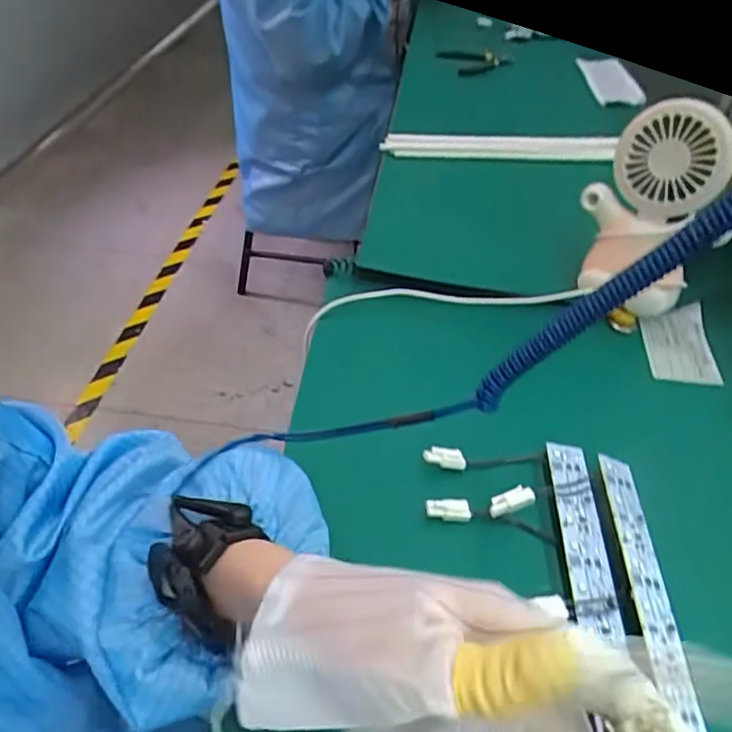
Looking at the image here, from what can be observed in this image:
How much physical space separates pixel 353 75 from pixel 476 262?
3.010 feet

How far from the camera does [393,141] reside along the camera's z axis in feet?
2.541

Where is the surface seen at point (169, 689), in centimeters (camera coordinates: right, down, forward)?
(-8.2, 13.5, 24.9)

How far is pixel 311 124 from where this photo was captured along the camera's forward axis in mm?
1454

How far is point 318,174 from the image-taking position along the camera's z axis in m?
1.578

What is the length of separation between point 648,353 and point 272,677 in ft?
1.309

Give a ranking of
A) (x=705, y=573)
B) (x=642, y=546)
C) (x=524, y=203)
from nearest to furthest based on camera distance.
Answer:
(x=642, y=546) → (x=705, y=573) → (x=524, y=203)

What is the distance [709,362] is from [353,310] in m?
0.292

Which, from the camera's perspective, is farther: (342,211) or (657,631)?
(342,211)

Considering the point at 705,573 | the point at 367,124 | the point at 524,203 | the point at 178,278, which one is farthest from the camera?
the point at 178,278

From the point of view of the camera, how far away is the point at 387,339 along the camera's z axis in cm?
55.3

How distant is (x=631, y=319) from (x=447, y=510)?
0.852 feet

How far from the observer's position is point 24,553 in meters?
0.289

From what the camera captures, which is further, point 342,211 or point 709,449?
point 342,211

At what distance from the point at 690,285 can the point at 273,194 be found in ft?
4.343

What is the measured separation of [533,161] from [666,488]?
0.501 m

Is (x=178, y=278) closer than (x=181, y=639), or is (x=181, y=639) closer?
(x=181, y=639)

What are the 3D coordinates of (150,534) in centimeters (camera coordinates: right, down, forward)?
(-10.0, 7.8, 27.8)

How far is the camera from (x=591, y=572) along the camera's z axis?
0.327 metres

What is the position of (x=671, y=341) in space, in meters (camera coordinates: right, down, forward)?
(0.252, -0.020, 0.500)

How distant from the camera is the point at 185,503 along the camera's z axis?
0.917 feet

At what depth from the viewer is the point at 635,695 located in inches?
6.34

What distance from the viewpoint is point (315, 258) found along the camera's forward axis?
1.738m
